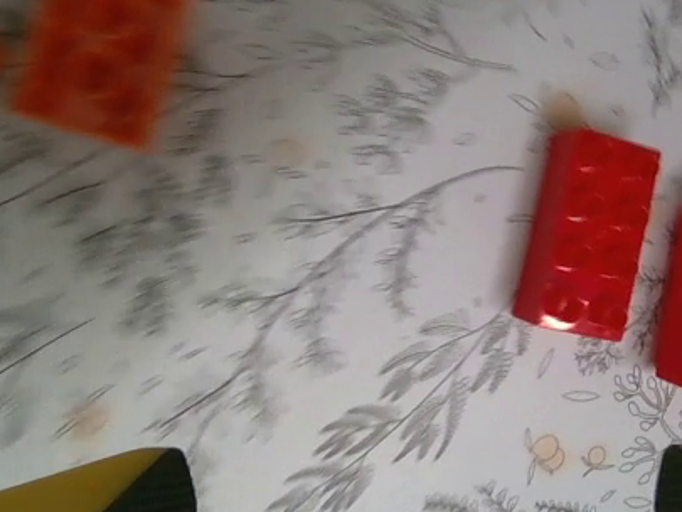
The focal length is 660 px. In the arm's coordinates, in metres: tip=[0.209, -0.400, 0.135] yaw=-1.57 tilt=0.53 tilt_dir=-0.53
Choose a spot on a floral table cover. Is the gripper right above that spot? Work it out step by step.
Floral table cover: pixel (273, 293)
Going straight down, the gripper lands at: (318, 347)
Offset right in the image ≈ -0.013 m
Offset up in the image ≈ 0.018 m
Image right, in the arm's axes = (cos(yaw), sin(yaw)) = (cos(-1.57), sin(-1.57)) = (0.001, -1.000)
Image up, in the arm's axes = (-sin(yaw), cos(yaw)) = (1.000, 0.001)
Move = offset right × image right + offset up × image up = -0.013 × (0.001, -1.000) + 0.018 × (1.000, 0.001) = (0.018, 0.013) m
Target = tip + move = (0.209, -0.400) + (0.018, 0.013) = (0.227, -0.387) m
Length of the move = √(0.018² + 0.013²) = 0.022 m
Lined up (within 0.02 m)? 0.022 ≥ 0.02, so no
